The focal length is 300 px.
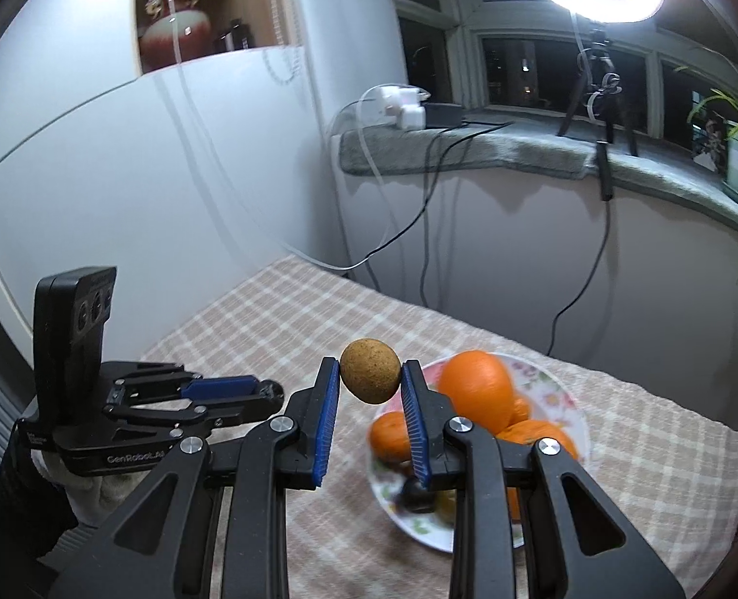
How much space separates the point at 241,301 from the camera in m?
0.450

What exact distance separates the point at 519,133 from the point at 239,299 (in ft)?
1.620

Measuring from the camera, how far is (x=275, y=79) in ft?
1.312

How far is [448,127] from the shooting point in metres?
0.401

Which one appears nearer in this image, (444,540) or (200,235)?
(444,540)

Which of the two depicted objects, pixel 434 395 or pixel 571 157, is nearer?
pixel 434 395

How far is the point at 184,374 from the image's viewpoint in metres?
0.186

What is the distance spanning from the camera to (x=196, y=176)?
0.375m

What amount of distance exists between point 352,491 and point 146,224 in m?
0.432

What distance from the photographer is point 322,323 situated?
1.257ft

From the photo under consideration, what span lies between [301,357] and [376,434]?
0.171m

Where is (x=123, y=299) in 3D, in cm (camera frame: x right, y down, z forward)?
(-37.3, 0.3, 33.9)

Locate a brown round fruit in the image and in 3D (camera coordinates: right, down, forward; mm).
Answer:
[369,370], at (0, 27, 113)

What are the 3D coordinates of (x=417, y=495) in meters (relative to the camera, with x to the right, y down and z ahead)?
(0.032, 0.132, 0.166)

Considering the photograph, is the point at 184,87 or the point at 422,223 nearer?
the point at 184,87

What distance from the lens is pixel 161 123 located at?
0.969 ft

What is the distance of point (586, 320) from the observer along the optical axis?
0.372 meters

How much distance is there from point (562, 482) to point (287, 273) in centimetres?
48.8
